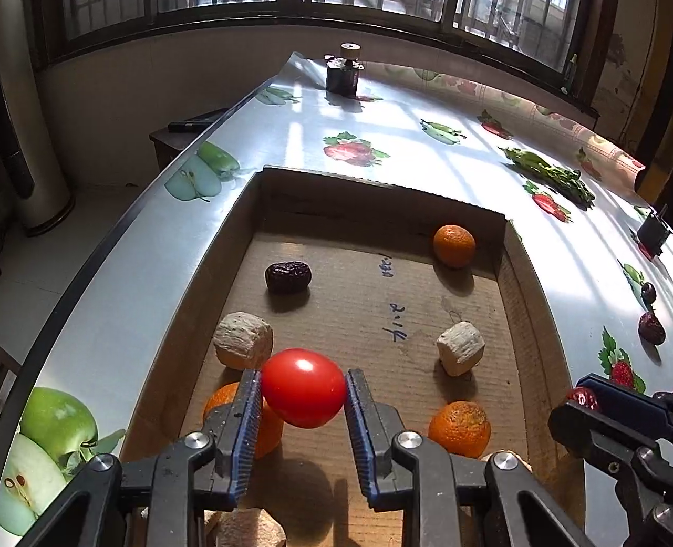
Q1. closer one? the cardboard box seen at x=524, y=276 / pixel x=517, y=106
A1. the cardboard box seen at x=524, y=276

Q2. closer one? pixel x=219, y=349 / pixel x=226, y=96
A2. pixel x=219, y=349

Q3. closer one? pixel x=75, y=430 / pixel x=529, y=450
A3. pixel x=75, y=430

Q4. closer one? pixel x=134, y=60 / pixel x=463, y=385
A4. pixel x=463, y=385

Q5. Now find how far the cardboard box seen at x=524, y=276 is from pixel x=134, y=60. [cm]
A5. 156.8 cm

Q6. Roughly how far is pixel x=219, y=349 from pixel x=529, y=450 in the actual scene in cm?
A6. 18.4 cm

